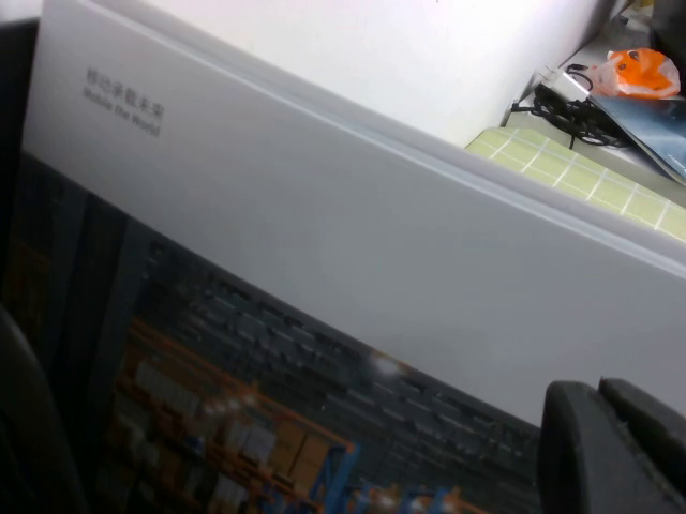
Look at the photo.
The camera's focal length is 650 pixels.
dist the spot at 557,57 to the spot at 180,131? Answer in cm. About 107.8 centimetres apart.
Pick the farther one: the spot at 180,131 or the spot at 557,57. The spot at 557,57 is deeper.
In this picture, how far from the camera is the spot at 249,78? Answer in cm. Roughly 16.1 centimetres from the viewpoint.
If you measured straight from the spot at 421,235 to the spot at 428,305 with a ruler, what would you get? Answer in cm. I get 1.9 centimetres.
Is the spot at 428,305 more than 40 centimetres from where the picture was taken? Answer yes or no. no
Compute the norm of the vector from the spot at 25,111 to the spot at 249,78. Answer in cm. About 7.5 centimetres.
